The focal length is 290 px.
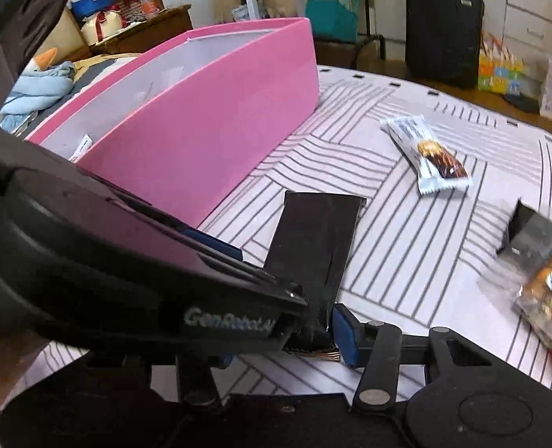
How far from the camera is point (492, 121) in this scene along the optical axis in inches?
10.52

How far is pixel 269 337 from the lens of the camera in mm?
87

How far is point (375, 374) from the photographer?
6.3 centimetres

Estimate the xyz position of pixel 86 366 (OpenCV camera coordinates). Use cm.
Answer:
(-5.0, 3.6, 5.9)

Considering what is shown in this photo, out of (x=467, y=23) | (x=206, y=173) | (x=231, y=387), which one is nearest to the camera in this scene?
(x=231, y=387)

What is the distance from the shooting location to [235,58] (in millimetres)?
192

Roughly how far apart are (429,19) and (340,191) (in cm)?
132.6

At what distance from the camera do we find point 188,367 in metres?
0.068

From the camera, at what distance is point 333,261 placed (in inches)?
6.84

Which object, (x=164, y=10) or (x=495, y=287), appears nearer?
(x=495, y=287)

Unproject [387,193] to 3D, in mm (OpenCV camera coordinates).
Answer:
(85, -24, 217)

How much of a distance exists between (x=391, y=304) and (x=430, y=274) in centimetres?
3.4

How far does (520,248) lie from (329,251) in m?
0.139

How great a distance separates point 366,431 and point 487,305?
15.2 centimetres

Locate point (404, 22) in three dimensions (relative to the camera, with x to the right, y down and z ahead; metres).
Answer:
(0.656, -1.081, 1.184)

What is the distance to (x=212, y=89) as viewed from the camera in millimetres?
187

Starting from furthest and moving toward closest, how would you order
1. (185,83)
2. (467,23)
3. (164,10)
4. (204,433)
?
(164,10) > (467,23) > (185,83) > (204,433)

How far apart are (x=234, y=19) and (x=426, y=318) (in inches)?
69.87

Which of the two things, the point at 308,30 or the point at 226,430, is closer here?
the point at 226,430

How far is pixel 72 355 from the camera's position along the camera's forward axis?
0.564ft

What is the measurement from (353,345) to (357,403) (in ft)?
0.163

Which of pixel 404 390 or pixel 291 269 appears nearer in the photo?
pixel 404 390

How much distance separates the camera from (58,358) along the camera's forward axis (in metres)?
0.172
